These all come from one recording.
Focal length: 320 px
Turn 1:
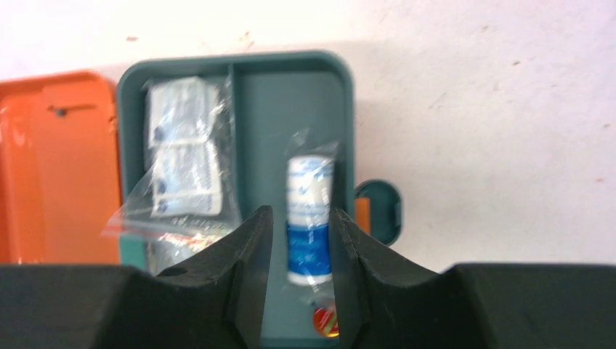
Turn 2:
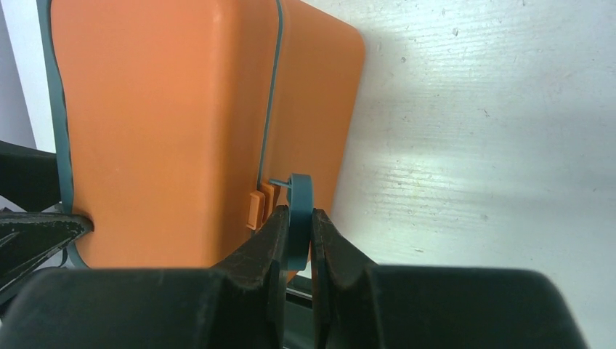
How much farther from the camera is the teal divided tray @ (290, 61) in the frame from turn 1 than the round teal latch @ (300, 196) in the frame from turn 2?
0.068 meters
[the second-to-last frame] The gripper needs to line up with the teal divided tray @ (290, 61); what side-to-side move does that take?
Left by 0.006 meters
